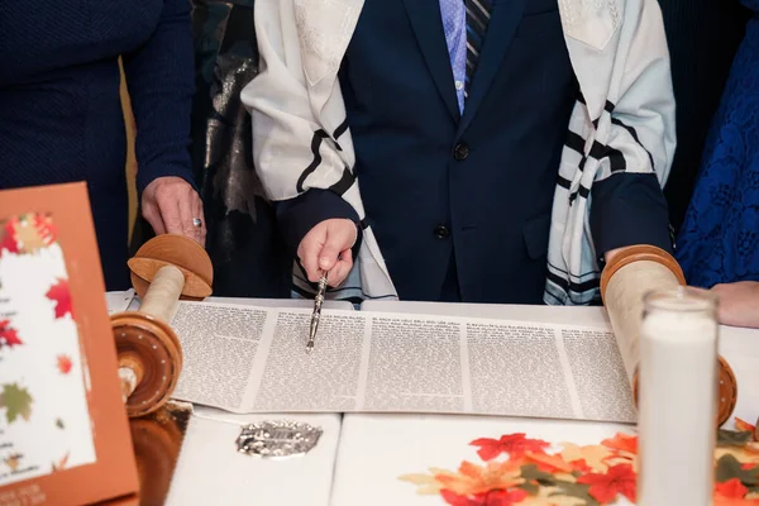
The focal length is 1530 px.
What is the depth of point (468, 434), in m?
1.774
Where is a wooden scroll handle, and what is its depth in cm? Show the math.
Position in the image: (151, 323)
Edge pixels: (133, 416), (178, 235)
Span in pixels = sqrt((178 - 133)**2 + (416 - 235)**2) = 187 px
Real span ~ 21.7 cm
Distance from the camera = focal length * real span / span in pixels = 1530 * 21.7 / 187 = 177.5 cm
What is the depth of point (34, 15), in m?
2.273
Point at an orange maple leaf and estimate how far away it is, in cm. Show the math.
Position in the image: (481, 477)
Edge pixels: (437, 481), (519, 473)
Span in pixels = sqrt((519 - 437)**2 + (481 - 473)**2) = 82 px
Real span ~ 9.0 cm
Distance from the camera = focal length * real span / span in pixels = 1530 * 9.0 / 82 = 167.9 cm
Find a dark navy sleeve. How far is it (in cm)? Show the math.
Position in the image: (313, 215)
Edge pixels: (277, 218), (357, 214)
Span in pixels = sqrt((357 - 277)**2 + (218 - 214)**2) = 80 px
Real span ~ 11.9 cm
Distance from the camera = focal length * real span / span in pixels = 1530 * 11.9 / 80 = 227.6 cm
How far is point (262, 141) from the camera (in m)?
2.394
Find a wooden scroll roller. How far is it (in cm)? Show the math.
Position in the image: (630, 305)
Edge pixels: (614, 257), (721, 424)
Span in pixels = sqrt((721 - 614)**2 + (424 - 257)**2) = 198 px
Real span ~ 24.5 cm
Distance from the camera = focal length * real span / span in pixels = 1530 * 24.5 / 198 = 189.3 cm
